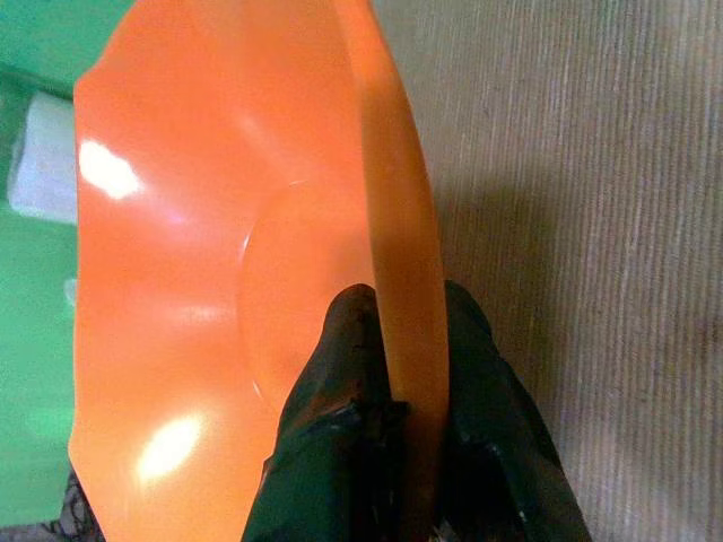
the bowl near column 260, row 226 further from lens than pixel column 679, row 163 Yes.
Between pixel column 577, row 20 and the bowl near column 260, row 226, what's the distance? A string stretched from pixel column 577, row 20 to the bowl near column 260, row 226 would measure 127 millimetres.
whats closer to the camera pixel column 116, row 521 or pixel column 715, row 59 Between pixel column 116, row 521 and pixel column 715, row 59, the lens is nearest to pixel column 715, row 59.
Find which of pixel column 307, row 267 and pixel column 577, row 20 lies farther from the camera. Of the pair pixel column 307, row 267 and pixel column 577, row 20, the one farther out is pixel column 307, row 267.
